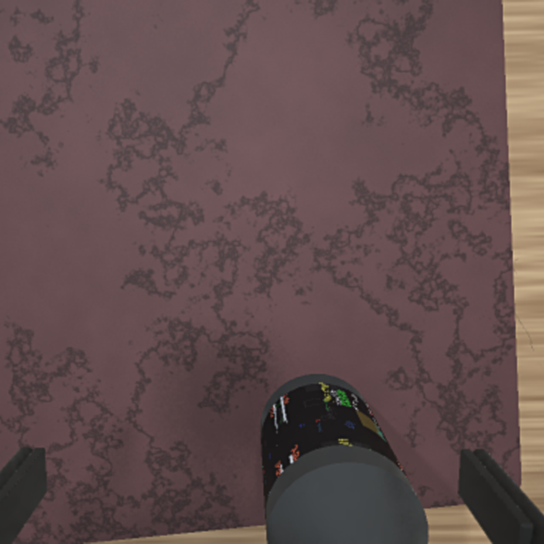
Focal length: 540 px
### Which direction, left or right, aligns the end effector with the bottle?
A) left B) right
B)

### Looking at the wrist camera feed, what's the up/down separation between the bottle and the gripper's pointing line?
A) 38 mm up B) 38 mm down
B)

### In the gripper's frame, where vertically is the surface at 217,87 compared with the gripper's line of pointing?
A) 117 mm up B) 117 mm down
A)

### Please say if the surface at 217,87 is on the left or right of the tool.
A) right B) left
B)

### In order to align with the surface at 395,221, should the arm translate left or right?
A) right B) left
A)

